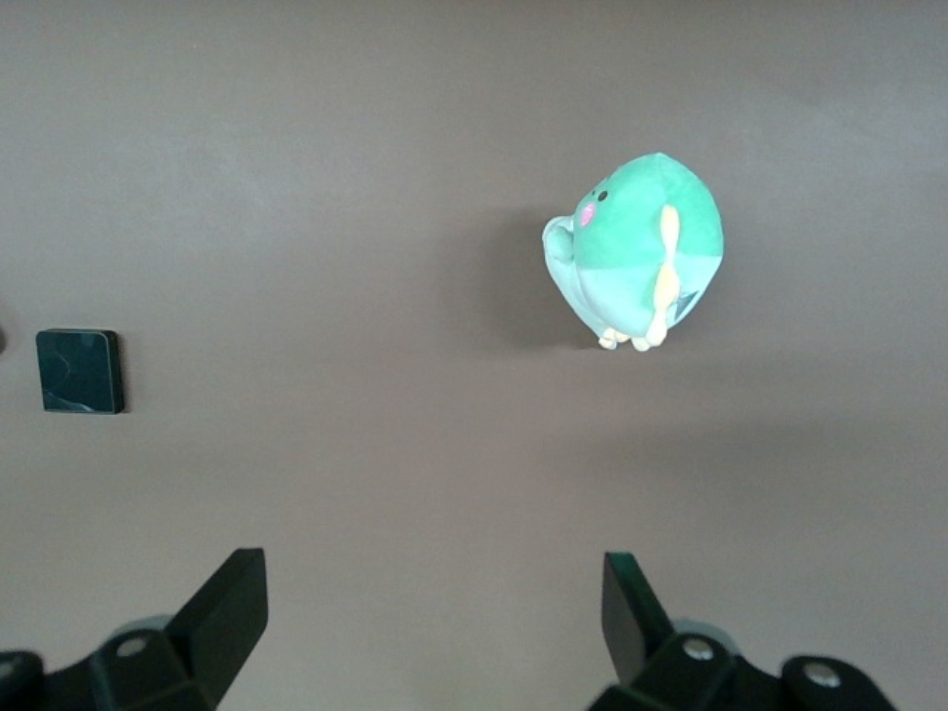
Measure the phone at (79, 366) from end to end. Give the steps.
Actual span ≈ 8.5 cm
Edge pixels: (79, 329), (79, 412)
Span in pixels = 412 − 329 = 83 px
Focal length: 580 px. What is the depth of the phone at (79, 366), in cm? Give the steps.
Depth = focal length × actual span / span in pixels = 580 × 8.5 / 83 = 59.4 cm
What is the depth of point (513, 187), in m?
0.54
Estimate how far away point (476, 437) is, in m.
0.59
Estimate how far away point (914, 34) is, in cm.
51.4
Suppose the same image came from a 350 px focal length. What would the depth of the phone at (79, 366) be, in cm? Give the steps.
Depth = focal length × actual span / span in pixels = 350 × 8.5 / 83 = 35.8 cm
